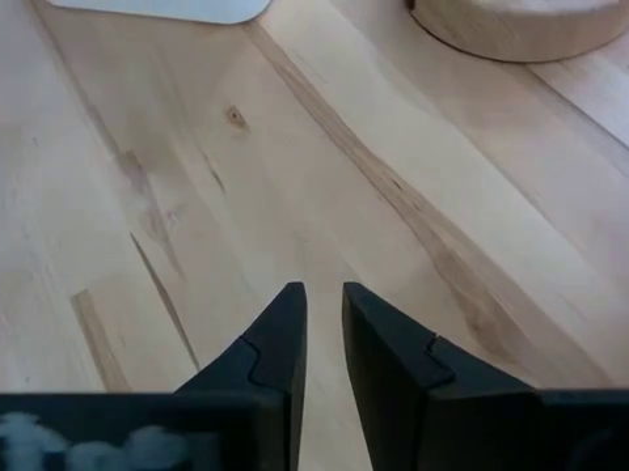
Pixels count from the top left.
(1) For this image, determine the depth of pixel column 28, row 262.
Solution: 22.6 cm or so.
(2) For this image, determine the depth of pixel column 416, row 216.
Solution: 21.2 cm or so.
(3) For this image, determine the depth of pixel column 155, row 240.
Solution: 22.3 cm or so.
